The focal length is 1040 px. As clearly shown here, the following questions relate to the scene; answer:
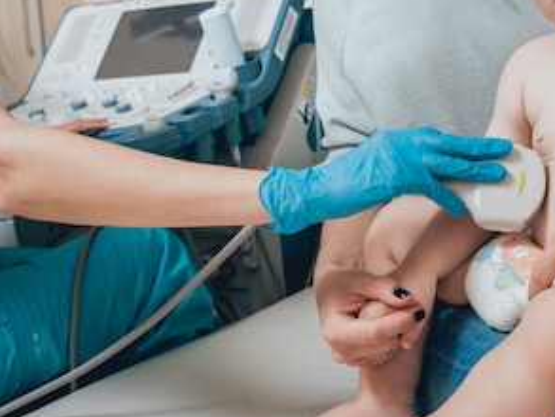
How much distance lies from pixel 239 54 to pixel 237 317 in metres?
0.56

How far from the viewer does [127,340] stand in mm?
1438

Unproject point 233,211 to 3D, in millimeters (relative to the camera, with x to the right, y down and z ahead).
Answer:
(-45, 3, 1081)

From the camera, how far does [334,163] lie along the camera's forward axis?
108 centimetres

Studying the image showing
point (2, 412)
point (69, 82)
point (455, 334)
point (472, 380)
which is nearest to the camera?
point (472, 380)

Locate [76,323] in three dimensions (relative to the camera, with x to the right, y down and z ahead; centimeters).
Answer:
(-30, 17, 158)

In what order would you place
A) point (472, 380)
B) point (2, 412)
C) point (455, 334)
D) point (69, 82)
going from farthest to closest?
point (69, 82) > point (2, 412) > point (455, 334) > point (472, 380)

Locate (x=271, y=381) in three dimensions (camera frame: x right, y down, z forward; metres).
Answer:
(-0.01, 0.22, 1.34)

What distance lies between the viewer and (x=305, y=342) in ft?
4.81

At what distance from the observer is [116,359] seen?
1709mm

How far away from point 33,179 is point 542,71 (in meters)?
0.57

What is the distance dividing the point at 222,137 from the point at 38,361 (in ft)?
1.82

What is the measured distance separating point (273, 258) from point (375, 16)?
2.76ft

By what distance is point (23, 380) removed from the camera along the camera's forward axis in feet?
4.88

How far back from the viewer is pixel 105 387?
138 cm

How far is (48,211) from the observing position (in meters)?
1.14

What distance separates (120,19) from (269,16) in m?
0.36

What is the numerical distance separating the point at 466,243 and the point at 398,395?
0.18 meters

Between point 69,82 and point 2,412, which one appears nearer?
point 2,412

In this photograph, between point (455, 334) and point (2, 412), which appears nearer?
point (455, 334)

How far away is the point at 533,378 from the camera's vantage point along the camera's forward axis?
91cm

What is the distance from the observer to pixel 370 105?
1322 mm

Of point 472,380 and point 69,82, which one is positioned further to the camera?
point 69,82
